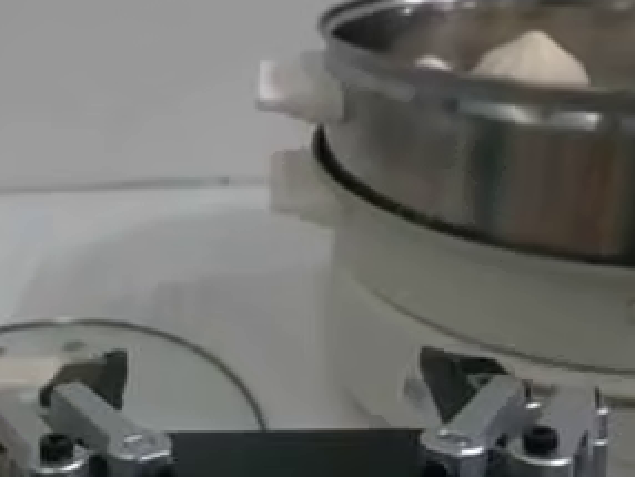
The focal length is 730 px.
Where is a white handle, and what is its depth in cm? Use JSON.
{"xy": [298, 89], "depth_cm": 38.0}
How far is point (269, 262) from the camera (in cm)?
60.4
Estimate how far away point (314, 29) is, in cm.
69.6
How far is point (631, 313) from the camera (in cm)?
30.3
